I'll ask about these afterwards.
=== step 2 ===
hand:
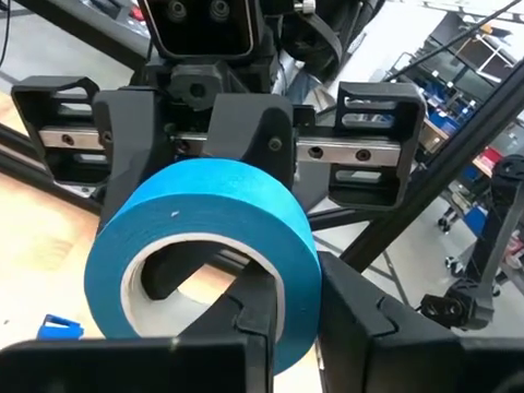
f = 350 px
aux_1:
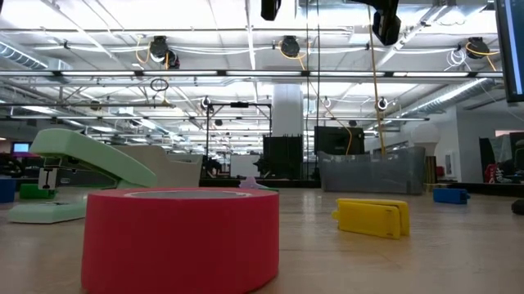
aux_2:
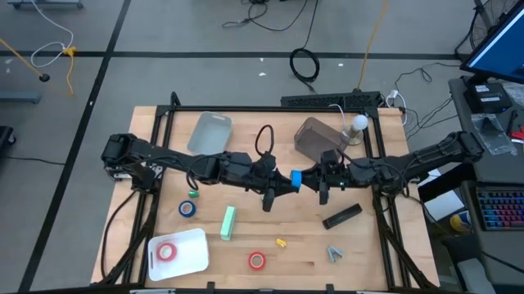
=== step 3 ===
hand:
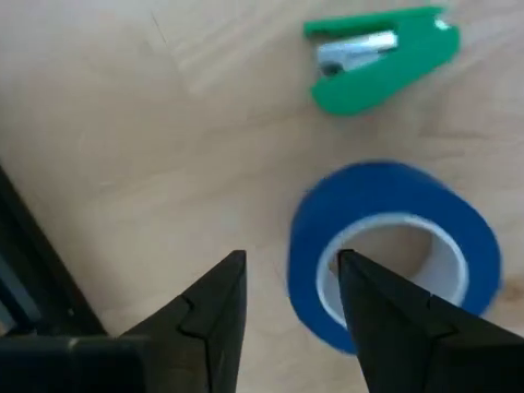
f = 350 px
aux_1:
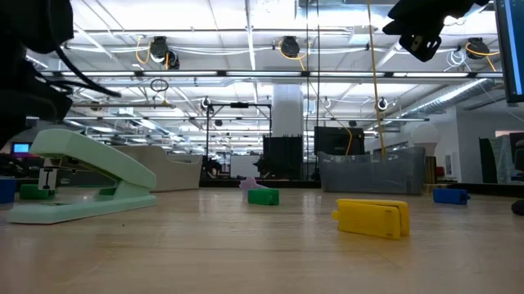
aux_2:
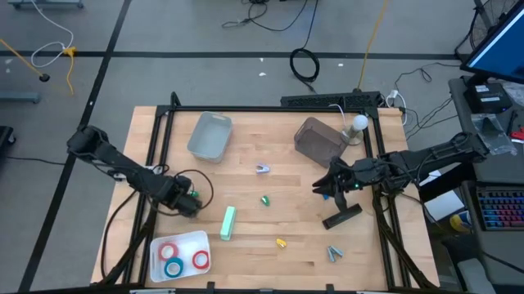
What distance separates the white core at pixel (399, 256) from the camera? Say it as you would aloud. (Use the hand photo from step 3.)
thirteen centimetres
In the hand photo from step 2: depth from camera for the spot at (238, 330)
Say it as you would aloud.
six centimetres
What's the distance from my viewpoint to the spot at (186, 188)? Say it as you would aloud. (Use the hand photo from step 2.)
eight centimetres
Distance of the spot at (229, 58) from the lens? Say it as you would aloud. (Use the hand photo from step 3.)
eleven centimetres
